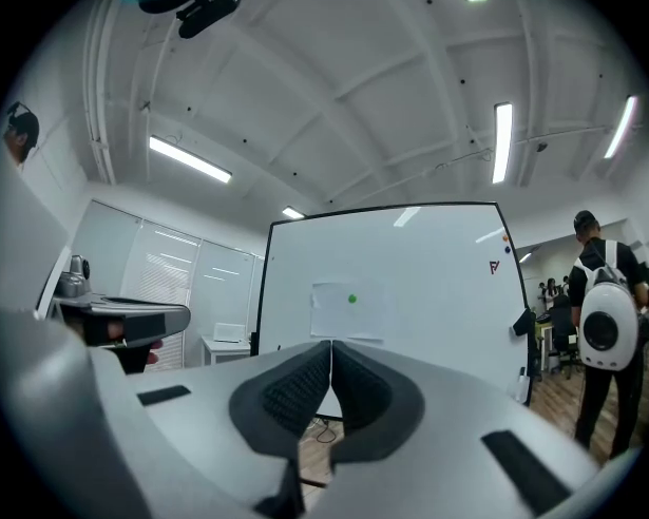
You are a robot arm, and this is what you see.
**At what distance from the camera does the surface at 243,291 appear? (Unit: m) Number only.**
3.2

**Along the viewing direction, how far away is the surface at 225,270? (Unit: m) Number only.**
2.9

**Which one is deeper in the image, the surface at 194,322 or the surface at 464,291?**
surface at 194,322

**Is the surface at 191,251 at less than 1 m from the camera? True or false?**
false

**Estimate the distance from the camera to the surface at 216,135. (Unit: m) Number only.**
2.0

**What depth does the camera see the surface at 286,161 at? (Unit: m) Number only.**
2.9

**Find the distance between the surface at 286,161 and the surface at 191,251. (Unit: m) Number only.**
2.5

